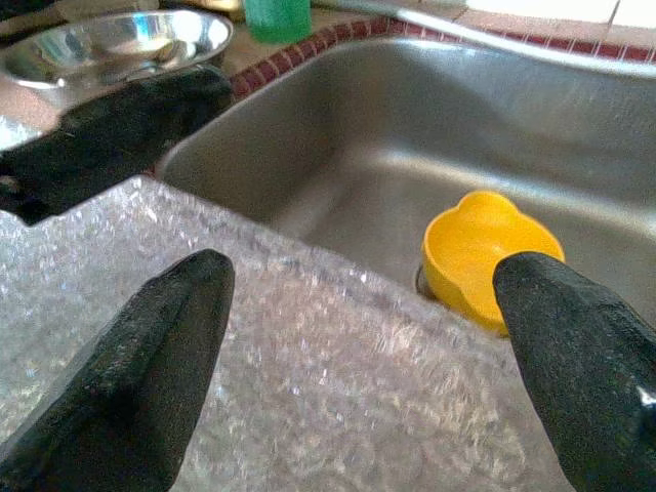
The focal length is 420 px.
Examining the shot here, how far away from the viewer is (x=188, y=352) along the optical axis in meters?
0.073

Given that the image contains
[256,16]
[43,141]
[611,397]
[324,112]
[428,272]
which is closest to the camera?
[611,397]

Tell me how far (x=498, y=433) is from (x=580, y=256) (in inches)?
13.08

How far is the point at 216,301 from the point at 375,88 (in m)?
0.392

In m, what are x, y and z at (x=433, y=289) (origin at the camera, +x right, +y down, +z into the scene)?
(0.086, 0.038, 0.330)

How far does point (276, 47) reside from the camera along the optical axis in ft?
1.187

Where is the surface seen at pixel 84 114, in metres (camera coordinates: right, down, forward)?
(-0.071, -0.038, 0.120)

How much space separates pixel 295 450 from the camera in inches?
3.75

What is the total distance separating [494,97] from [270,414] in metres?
0.378

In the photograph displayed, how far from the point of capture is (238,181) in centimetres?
33.9

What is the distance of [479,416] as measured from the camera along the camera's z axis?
0.097 metres

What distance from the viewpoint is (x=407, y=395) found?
0.102m

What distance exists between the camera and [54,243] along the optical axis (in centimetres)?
15.8

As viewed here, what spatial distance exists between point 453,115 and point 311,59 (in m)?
0.155

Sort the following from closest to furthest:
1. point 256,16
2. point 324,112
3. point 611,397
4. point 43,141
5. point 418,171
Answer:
1. point 611,397
2. point 43,141
3. point 256,16
4. point 324,112
5. point 418,171

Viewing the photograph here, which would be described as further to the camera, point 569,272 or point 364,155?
point 364,155

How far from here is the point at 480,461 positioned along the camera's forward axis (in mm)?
90

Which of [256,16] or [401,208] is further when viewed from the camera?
[401,208]

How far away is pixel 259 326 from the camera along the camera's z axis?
121mm

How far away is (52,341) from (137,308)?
77mm

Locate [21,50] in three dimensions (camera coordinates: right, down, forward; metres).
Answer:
(-0.224, -0.141, 0.298)

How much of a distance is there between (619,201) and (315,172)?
29.4 cm

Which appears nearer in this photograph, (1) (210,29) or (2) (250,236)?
(2) (250,236)
